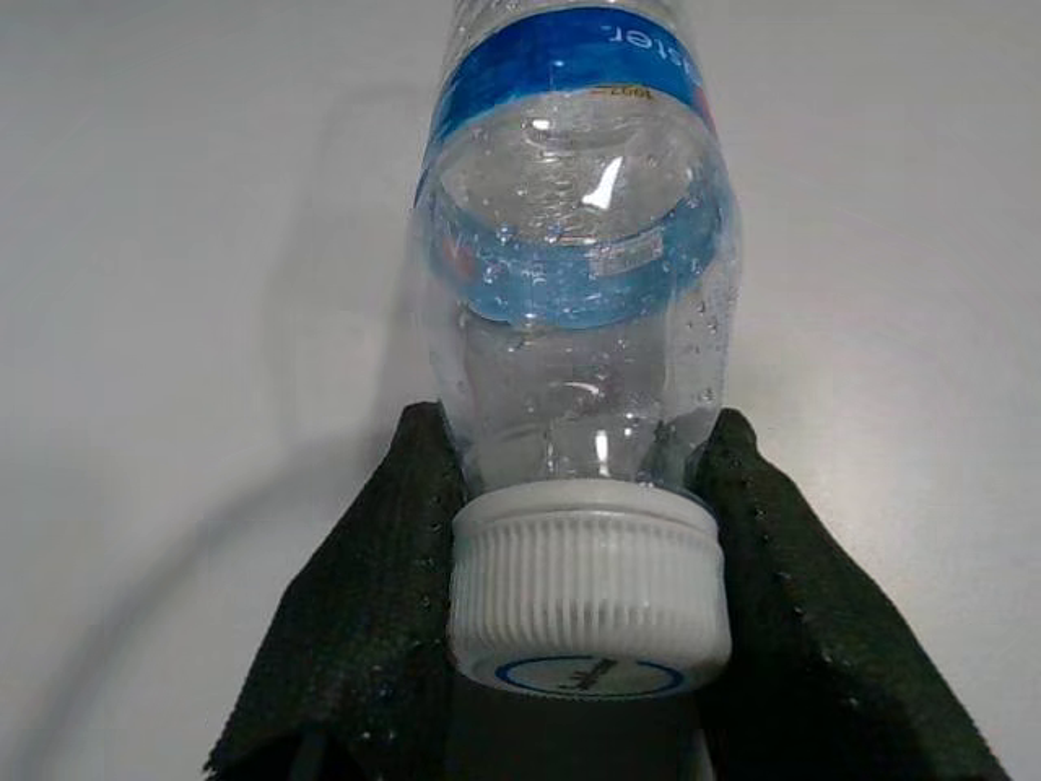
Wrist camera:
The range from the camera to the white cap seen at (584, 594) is 6.3 cm.
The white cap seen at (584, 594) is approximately 2.9 cm in width.
